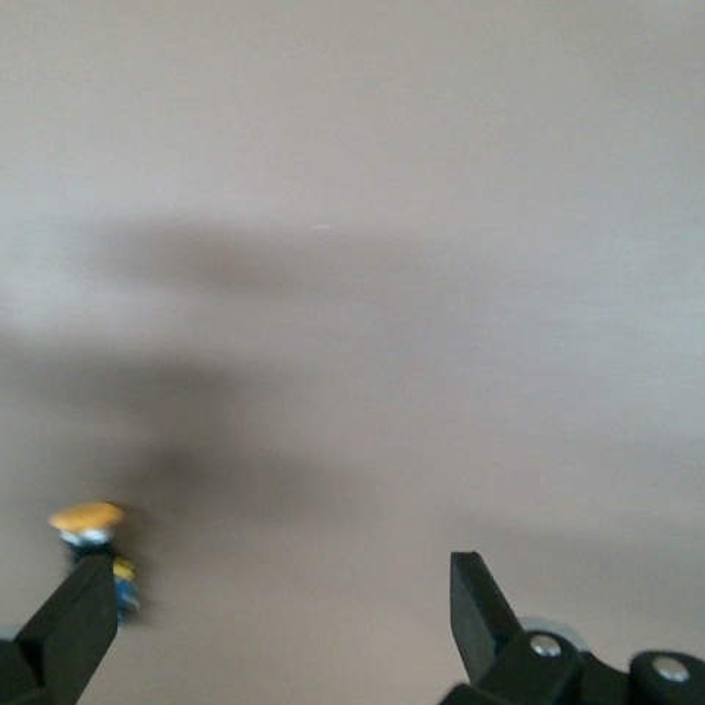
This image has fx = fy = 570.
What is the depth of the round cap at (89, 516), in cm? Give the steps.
Physical size ≈ 4.4 cm
Endpoints: (51, 524), (121, 511)
Apparent size = sqrt((121 - 51)^2 + (524 - 511)^2) = 71 px
Depth = focal length * physical size / apparent size = 570 * 4.4 / 71 = 35.3 cm
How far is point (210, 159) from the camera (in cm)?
37.1
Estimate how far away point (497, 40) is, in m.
0.343
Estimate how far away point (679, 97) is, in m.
0.328
